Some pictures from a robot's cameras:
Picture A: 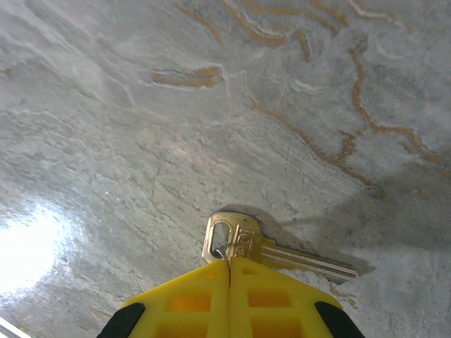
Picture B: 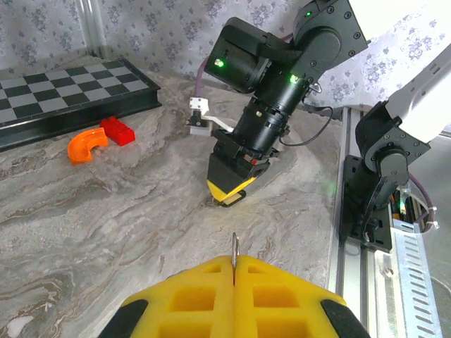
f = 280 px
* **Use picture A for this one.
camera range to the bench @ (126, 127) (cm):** 10
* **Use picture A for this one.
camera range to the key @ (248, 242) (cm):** 10
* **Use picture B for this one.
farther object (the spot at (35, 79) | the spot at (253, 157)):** spot at (35, 79)
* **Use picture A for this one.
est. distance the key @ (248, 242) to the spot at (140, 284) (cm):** 6
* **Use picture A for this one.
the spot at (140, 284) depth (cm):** 13
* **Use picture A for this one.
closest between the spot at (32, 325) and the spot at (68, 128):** spot at (68, 128)
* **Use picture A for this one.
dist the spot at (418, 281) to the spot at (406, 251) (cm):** 1
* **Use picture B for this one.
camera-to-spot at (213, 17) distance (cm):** 67
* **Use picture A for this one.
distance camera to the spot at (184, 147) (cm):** 9
